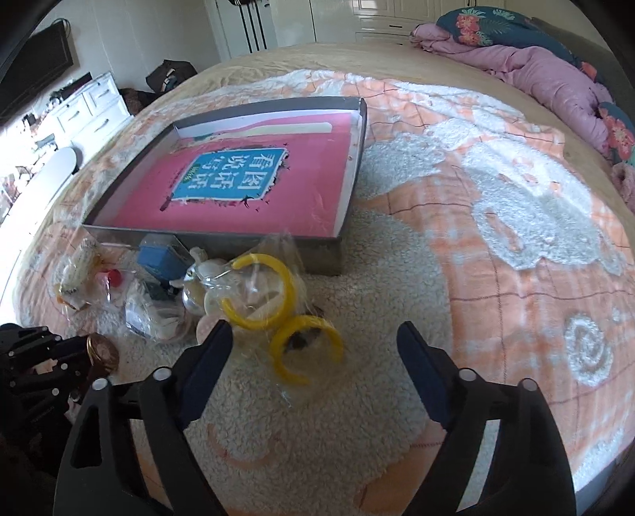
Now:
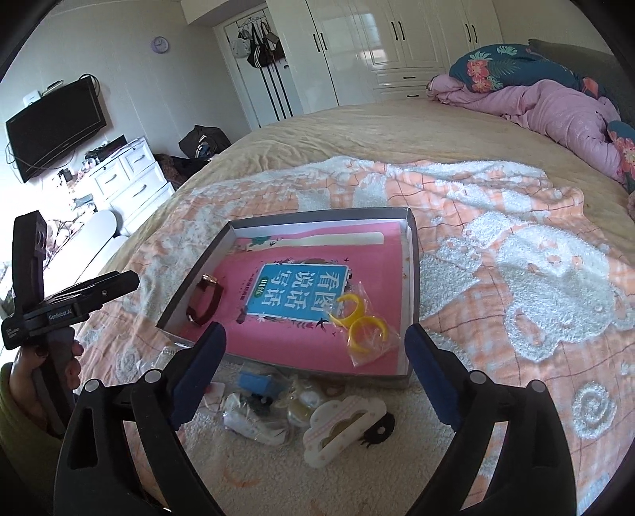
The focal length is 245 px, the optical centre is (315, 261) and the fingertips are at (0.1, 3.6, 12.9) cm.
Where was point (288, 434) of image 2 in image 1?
[182, 325]
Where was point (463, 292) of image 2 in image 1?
[420, 177]
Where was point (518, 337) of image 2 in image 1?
[491, 234]
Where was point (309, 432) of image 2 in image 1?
[203, 321]
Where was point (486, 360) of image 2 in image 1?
[451, 250]
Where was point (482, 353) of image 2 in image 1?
[444, 241]
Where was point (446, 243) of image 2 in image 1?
[403, 136]
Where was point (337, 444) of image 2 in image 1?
[235, 337]
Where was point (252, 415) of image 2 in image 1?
[147, 300]
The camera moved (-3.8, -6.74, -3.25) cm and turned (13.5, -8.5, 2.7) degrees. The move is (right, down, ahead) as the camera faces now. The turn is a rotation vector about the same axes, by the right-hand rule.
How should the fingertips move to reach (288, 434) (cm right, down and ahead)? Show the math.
Match in image 1: (182, 325)
Lens distortion: too large to triangulate
Depth by eye ≈ 16.1 cm
Right of the camera ≈ -2.1 cm
Down from the camera ≈ 14.1 cm
From the fingertips = (right, down, depth) - fingertips = (-2.1, 14.1, 16.1) - (0.1, 3.6, 12.9) = (-2.2, 10.5, 3.2) cm
Would the fingertips close on that exact spot? no
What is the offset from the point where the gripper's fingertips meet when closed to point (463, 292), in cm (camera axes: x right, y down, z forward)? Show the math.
Match in image 1: (420, 177)
Lens distortion: too large to triangulate
Depth by eye ≈ 22.5 cm
Right of the camera ≈ 15.9 cm
Down from the camera ≈ 3.3 cm
From the fingertips = (right, down, depth) - fingertips = (15.9, 3.3, 22.5) - (0.1, 3.6, 12.9) = (15.8, -0.3, 9.6) cm
Would the fingertips close on that exact spot? no
